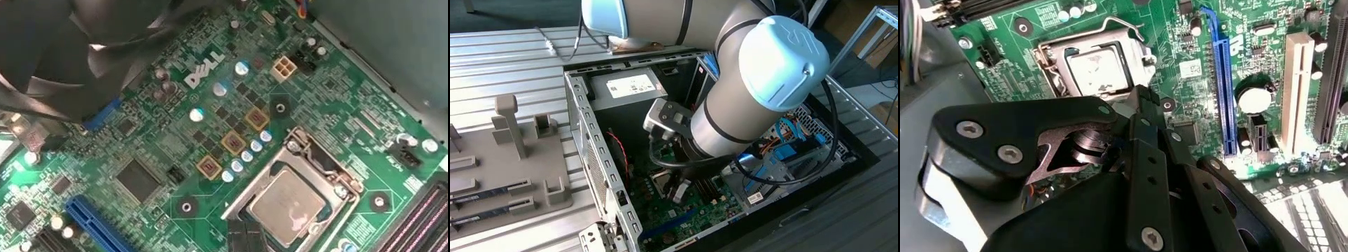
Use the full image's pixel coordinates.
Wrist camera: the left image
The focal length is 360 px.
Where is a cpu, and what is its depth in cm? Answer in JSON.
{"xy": [289, 204], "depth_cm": 18.7}
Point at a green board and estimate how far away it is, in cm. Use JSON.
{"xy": [337, 101], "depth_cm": 20.2}
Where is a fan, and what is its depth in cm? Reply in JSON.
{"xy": [70, 36], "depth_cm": 10.5}
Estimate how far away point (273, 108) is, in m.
0.200
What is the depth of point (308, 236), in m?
0.186
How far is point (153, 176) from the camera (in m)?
0.190
